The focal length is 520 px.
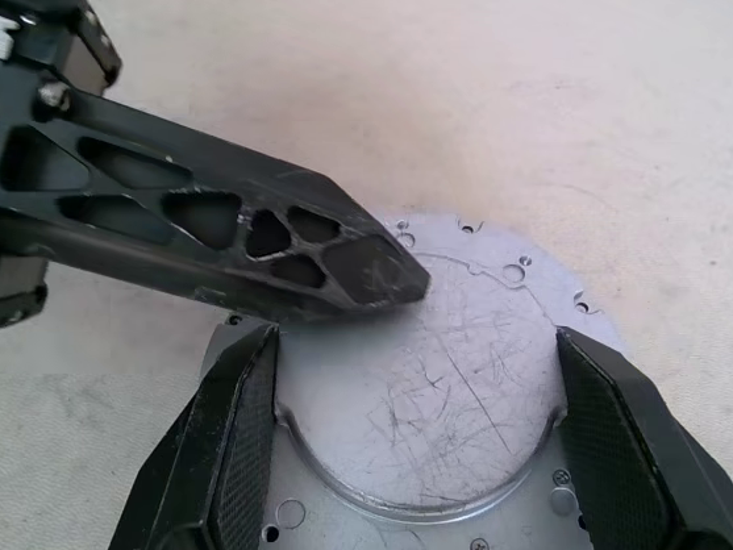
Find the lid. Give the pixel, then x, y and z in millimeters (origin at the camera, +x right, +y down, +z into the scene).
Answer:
(454,413), at (16, 25, 95)

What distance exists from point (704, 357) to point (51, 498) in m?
0.155

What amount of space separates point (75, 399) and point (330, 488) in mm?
73

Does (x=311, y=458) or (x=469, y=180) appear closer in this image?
(x=311, y=458)

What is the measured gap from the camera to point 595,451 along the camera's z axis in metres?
0.083

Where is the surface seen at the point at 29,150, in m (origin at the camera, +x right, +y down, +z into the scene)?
(-0.050, -0.018, 0.075)

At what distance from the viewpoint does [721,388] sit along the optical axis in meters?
0.123

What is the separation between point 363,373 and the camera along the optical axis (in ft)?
0.325

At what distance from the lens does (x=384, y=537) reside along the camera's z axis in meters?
0.088

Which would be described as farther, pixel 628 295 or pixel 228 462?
pixel 628 295

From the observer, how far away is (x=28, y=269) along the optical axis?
0.284ft

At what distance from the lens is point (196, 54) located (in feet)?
0.607

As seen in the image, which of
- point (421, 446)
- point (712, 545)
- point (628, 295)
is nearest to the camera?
point (712, 545)

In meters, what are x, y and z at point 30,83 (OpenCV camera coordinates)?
(-0.049, -0.028, 0.073)

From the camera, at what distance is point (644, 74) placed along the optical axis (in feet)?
0.607

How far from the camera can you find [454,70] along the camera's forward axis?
7.24 inches
